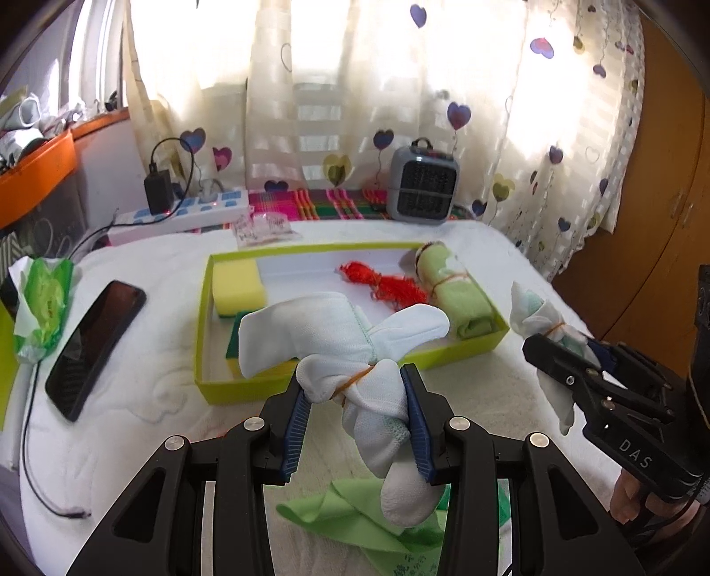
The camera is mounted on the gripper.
- What's the length of the vector from the yellow sponge at (238, 284) to the green tray at (201, 345)?
(a) 1.3 inches (b) 2.7 inches
- b
- how far is it the surface at (363, 93) to the surface at (491, 340)
(a) 33.1 inches (b) 17.2 inches
- b
- Please give distance of the surface at (385, 194) from the surface at (203, 165).
(a) 14.3 inches (b) 23.4 inches
- a
- Is the green tray at (201, 345) nearer to the point the photo was taken from than the surface at (385, 194)?
(a) Yes (b) No
- a
- Say the depth of the yellow sponge at (238, 284).
(a) 17.8 inches (b) 9.1 inches
- b
- camera to the surface at (461, 108) longer than camera to the surface at (363, 93)?
(a) No (b) Yes
- b
- How far is the surface at (545, 231) to the surface at (461, 108)?
(a) 22.3 inches (b) 35.9 inches
- a
